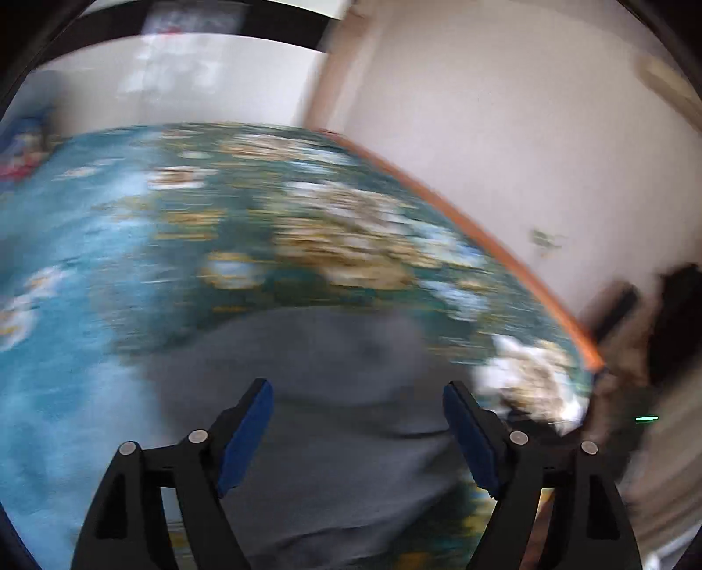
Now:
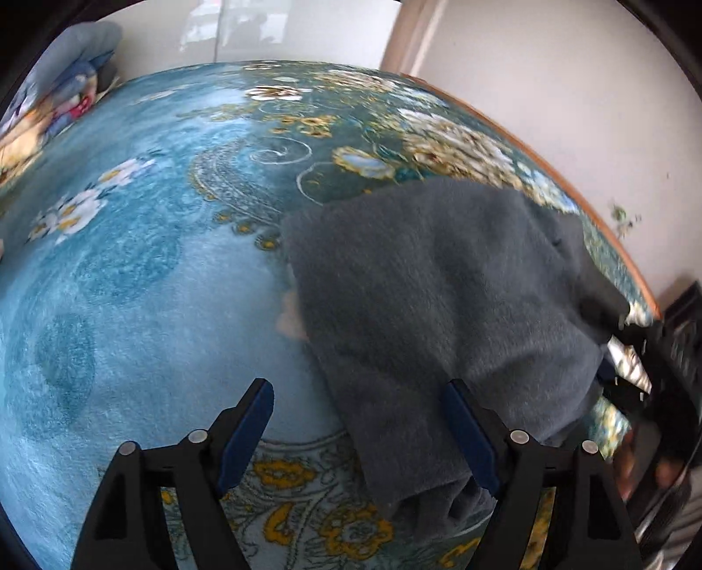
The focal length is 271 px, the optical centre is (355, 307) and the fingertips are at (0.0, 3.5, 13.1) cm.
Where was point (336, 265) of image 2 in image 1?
[185, 398]
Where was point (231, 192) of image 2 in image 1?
[119, 319]
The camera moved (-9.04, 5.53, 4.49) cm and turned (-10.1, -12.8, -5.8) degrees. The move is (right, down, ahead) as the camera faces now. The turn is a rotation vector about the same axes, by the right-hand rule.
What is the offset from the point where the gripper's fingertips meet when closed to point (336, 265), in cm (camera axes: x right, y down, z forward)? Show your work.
Same point in image 1: (185, 398)
Lens distortion: too large to triangulate
Depth ≈ 15.1 cm
Right of the camera = (x − centre x) × depth / focal length = (336 − 355) × 15.1 / 271 = -1.1 cm
Down from the camera = (y − centre y) × depth / focal length = (265 − 307) × 15.1 / 271 = -2.3 cm
From the fingertips = (right, down, depth) − fingertips = (-1.1, -2.3, 15.1) − (0.0, 3.5, 13.1) = (-1.1, -5.8, 2.0) cm
Would the fingertips close on that exact spot? no
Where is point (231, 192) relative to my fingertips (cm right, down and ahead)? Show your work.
Same point in image 1: (119, 319)
Lens distortion: too large to triangulate
Depth ≈ 22.0 cm
Right of the camera ≈ -11.7 cm
Down from the camera ≈ -10.9 cm
From the fingertips = (right, down, depth) − fingertips = (-11.7, -10.9, 22.0) − (0.0, 3.5, 13.1) = (-11.7, -14.4, 8.9) cm
Would the fingertips close on that exact spot? no
